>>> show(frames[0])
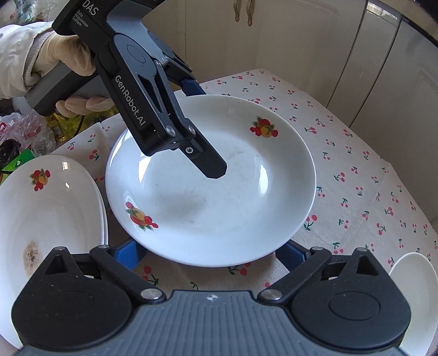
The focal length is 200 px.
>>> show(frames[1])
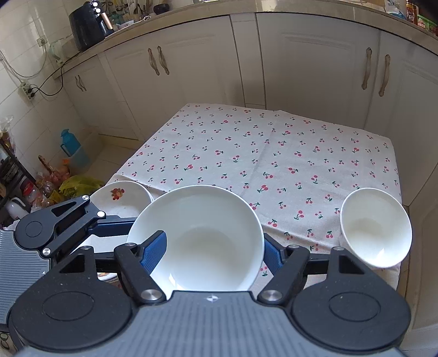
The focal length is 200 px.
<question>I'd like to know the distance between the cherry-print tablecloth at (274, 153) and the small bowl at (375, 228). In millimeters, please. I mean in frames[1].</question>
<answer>223</answer>
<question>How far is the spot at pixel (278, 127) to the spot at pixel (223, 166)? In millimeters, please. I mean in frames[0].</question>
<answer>89</answer>
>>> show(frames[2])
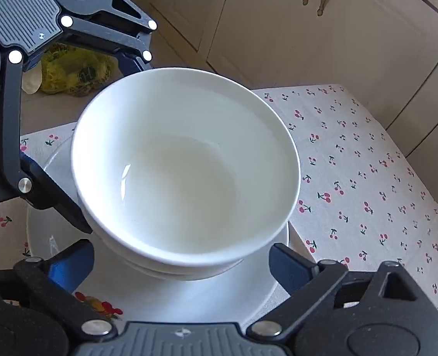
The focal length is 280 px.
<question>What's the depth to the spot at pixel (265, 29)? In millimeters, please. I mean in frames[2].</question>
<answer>851</answer>
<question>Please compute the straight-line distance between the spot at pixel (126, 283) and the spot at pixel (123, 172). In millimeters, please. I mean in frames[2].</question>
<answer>77</answer>
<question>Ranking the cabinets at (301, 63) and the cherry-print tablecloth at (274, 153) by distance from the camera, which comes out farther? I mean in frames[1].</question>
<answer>cabinets</answer>
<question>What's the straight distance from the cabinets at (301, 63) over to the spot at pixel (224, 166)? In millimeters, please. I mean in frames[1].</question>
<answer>454</answer>
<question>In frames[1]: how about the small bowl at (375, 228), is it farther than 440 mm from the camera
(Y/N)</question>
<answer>N</answer>
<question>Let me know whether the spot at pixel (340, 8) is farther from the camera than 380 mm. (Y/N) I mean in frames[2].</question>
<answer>Y</answer>
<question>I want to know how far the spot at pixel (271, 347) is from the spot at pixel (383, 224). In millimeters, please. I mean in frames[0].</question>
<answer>224</answer>
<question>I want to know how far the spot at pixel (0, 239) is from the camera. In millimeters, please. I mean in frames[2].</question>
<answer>170</answer>
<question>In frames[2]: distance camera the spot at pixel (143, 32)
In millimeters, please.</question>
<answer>178</answer>
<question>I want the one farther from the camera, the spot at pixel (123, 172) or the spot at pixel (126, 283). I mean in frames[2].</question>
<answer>spot at pixel (126, 283)</answer>
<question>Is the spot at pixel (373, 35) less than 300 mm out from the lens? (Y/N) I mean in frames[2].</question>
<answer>N</answer>
